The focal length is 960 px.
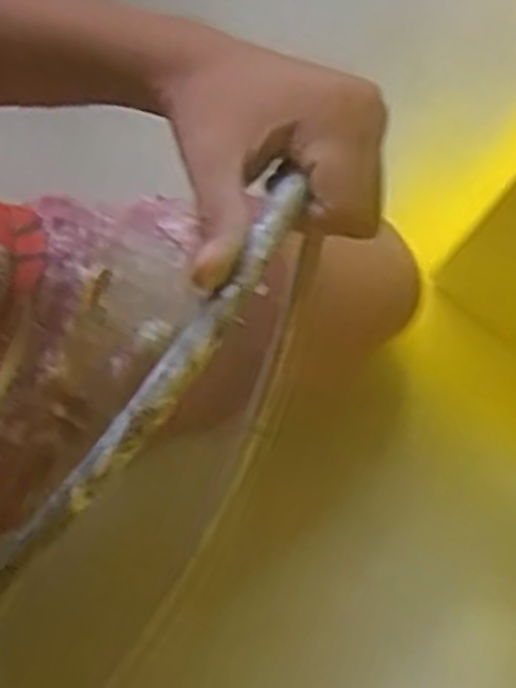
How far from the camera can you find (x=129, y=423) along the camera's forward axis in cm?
34.5

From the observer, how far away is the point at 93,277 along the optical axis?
609 mm

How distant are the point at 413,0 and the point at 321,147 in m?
0.731

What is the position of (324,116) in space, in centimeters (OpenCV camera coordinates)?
(2.6, -8.8, 36.3)

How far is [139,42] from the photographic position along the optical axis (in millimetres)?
415

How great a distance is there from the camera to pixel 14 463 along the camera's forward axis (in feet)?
1.886

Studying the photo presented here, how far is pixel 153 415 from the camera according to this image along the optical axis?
347mm

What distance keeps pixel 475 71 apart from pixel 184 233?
421mm

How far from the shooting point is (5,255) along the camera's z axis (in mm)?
587

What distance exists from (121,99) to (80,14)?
4.3cm

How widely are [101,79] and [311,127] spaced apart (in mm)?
121

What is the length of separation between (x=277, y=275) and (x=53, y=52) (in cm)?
26.3

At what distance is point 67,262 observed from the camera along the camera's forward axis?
0.611 metres

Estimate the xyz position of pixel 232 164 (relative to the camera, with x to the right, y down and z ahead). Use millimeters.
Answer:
(-10, -68, 359)

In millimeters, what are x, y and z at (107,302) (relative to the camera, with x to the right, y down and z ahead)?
(-98, -28, 625)

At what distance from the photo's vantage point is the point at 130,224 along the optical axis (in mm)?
653

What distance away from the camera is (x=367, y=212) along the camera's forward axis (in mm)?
370
